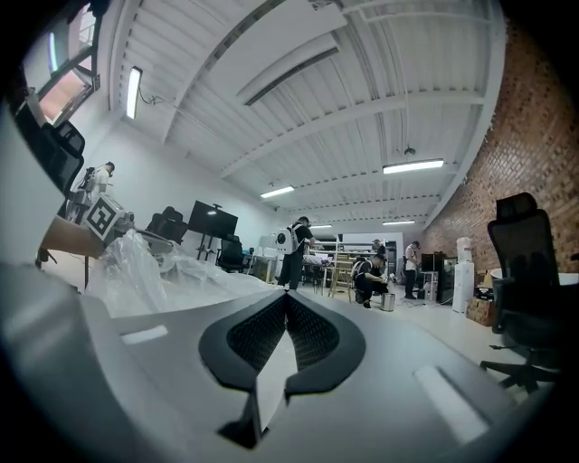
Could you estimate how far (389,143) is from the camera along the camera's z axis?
1948 millimetres

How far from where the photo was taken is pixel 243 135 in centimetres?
239.4

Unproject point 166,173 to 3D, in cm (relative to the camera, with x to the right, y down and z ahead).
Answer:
(-290.5, -129.0, 248.9)

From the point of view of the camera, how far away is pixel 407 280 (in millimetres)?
2792

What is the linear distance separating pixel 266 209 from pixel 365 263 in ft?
12.708

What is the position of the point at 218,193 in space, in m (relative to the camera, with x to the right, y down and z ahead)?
(-2.040, -0.965, 3.660)

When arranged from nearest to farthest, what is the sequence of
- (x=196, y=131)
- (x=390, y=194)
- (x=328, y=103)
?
(x=328, y=103)
(x=196, y=131)
(x=390, y=194)

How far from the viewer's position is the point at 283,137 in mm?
2265

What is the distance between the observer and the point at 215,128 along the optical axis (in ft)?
7.308

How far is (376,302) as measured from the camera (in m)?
2.475

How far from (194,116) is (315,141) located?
245.3 centimetres

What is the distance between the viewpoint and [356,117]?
1.530m

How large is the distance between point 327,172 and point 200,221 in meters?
3.297

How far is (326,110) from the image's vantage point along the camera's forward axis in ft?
5.633

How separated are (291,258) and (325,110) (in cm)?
244.8

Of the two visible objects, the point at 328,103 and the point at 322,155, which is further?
the point at 322,155

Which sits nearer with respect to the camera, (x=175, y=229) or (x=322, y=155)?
(x=175, y=229)

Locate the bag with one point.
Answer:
(153,267)
